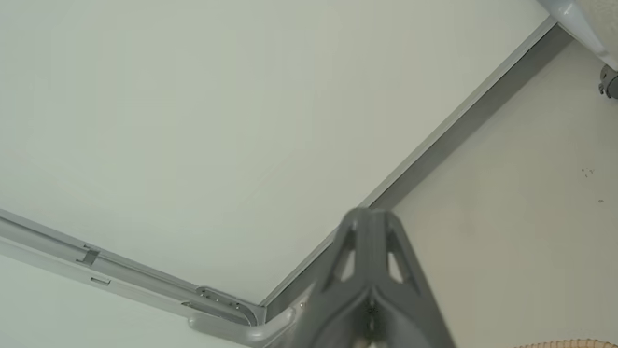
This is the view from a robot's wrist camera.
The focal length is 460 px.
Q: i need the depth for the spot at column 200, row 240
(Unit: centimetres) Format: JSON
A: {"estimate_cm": 104.3}
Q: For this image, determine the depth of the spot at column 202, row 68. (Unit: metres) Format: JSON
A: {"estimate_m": 0.797}
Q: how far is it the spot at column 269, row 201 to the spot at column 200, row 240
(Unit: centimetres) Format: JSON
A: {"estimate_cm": 19.3}
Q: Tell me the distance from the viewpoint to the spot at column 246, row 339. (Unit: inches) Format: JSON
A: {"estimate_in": 41.5}
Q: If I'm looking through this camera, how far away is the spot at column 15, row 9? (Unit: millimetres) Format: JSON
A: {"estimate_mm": 743}
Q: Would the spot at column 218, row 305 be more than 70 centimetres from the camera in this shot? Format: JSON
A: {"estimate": true}
